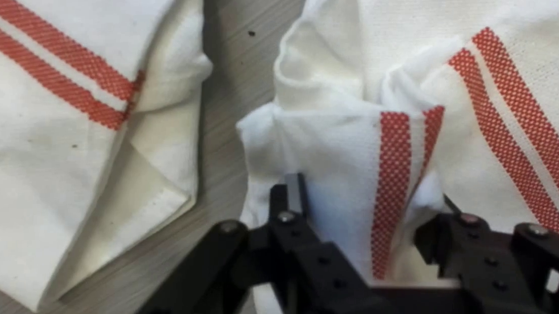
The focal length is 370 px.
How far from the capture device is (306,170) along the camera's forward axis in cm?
14.8

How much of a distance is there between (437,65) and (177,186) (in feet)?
0.432

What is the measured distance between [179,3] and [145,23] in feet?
0.050

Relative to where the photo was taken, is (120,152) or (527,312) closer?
(527,312)

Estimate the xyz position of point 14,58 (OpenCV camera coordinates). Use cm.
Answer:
(-11.1, -4.1, 15.7)

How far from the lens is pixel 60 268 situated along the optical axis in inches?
7.80

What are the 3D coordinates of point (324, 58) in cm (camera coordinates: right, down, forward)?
(1.9, -4.2, 15.7)

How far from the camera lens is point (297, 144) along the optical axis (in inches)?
5.73

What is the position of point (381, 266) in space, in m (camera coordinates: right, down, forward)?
(0.040, 0.044, 0.147)

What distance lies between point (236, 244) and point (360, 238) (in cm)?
5.6

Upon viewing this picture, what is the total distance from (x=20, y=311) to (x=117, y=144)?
5.42 inches

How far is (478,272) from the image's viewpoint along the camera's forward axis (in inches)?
3.70

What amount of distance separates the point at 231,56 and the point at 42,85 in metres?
0.081

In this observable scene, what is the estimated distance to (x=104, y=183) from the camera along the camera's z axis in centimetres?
17.5

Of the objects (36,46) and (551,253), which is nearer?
(551,253)

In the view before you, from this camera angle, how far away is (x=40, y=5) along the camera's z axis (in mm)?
149

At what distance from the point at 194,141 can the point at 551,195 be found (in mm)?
167

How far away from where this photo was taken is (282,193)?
0.492 feet

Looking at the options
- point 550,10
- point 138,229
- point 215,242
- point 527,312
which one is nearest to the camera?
point 527,312

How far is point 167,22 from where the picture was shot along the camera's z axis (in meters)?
0.147

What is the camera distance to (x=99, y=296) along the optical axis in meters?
0.216

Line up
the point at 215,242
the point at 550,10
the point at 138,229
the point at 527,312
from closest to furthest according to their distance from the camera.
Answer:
the point at 527,312
the point at 215,242
the point at 550,10
the point at 138,229

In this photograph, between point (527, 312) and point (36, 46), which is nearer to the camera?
point (527, 312)
